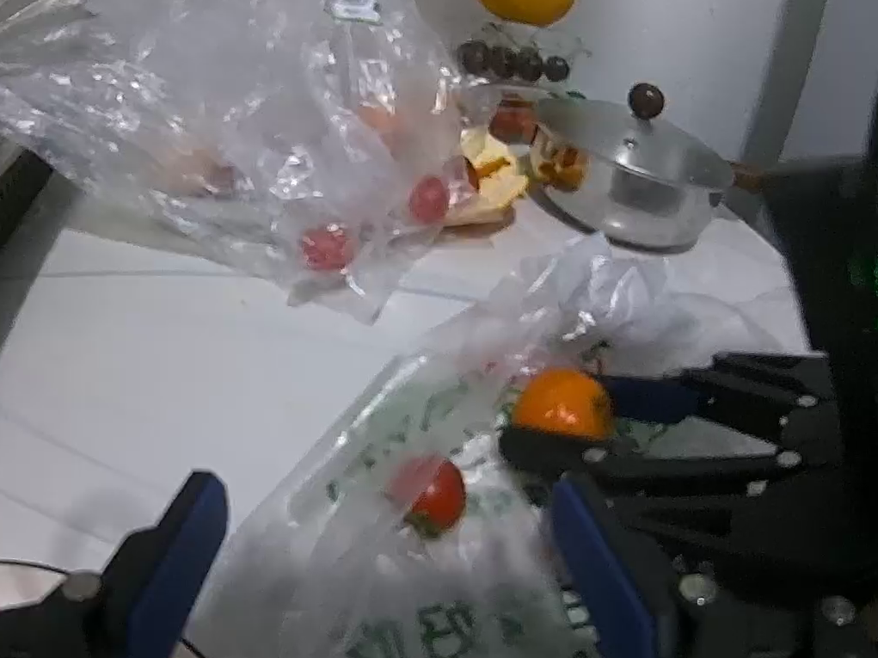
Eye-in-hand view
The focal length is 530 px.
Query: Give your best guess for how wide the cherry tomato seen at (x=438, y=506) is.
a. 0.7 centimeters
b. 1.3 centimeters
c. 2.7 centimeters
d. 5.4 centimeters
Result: c. 2.7 centimeters
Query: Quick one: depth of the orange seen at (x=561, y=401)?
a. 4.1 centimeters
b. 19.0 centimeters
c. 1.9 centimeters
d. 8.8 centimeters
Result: b. 19.0 centimeters
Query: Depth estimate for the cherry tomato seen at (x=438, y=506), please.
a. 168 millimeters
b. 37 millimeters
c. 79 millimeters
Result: a. 168 millimeters
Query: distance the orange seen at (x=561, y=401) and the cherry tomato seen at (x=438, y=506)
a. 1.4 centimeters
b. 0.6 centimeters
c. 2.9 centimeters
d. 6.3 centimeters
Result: d. 6.3 centimeters
